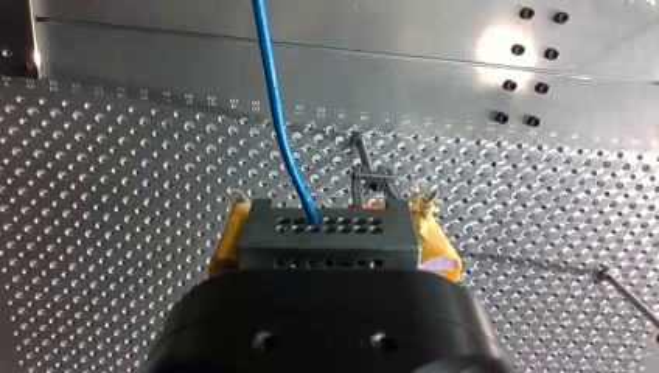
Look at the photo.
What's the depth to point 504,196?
47 cm

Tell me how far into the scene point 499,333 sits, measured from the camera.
53 cm

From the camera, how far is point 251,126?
43 cm

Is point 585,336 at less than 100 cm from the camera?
yes

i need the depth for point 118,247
48 cm

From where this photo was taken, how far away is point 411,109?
43 cm

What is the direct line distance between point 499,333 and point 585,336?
10 cm

